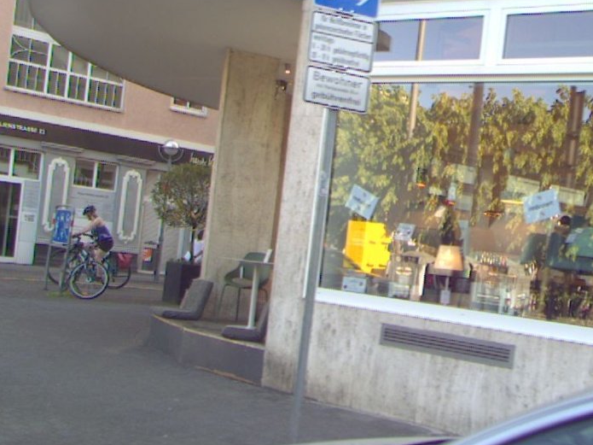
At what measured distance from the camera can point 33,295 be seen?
622 inches

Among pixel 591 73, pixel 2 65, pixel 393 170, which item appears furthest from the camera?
pixel 2 65

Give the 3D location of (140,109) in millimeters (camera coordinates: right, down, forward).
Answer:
(-4407, -3129, 25621)

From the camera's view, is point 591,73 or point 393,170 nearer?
point 591,73

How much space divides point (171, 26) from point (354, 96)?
5293 mm

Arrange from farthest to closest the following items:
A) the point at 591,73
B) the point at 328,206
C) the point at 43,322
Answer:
the point at 43,322 > the point at 328,206 > the point at 591,73

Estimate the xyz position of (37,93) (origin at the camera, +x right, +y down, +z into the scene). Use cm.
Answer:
(-688, -334, 2439)

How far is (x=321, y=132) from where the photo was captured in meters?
7.77

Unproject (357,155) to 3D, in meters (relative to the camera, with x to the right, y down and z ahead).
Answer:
(0.59, -0.62, 8.09)

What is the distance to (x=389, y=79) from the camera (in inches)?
290

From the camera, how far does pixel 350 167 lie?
26.5 feet

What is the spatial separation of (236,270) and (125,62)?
390cm

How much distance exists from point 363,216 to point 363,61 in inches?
96.2

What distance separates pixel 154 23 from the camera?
393 inches

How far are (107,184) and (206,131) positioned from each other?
3407 millimetres

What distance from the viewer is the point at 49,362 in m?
8.64

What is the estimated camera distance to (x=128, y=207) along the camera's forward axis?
25.5m

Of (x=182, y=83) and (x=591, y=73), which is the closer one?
(x=591, y=73)

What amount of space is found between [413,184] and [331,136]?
5.32 feet

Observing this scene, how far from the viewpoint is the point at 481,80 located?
678 centimetres

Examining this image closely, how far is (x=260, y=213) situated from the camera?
10.6 m

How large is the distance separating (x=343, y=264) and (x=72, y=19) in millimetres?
4711

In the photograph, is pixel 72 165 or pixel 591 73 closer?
pixel 591 73
